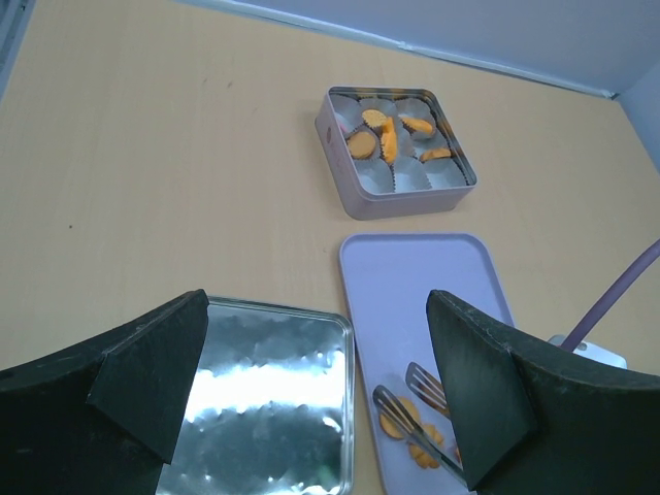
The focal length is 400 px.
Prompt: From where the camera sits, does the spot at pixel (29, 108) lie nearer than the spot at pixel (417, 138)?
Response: yes

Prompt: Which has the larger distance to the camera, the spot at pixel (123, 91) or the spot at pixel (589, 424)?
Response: My answer is the spot at pixel (123, 91).

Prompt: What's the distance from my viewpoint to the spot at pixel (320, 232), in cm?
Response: 49.8 cm, roughly.

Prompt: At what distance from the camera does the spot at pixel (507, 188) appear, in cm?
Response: The camera is 63.8 cm from the spot at pixel (507, 188).

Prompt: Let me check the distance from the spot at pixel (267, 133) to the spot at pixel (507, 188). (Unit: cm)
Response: Just about 38.3 cm.

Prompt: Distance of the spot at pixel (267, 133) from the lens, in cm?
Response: Around 54.2 cm.

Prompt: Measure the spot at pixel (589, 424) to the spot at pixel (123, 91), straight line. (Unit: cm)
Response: Around 58.5 cm.

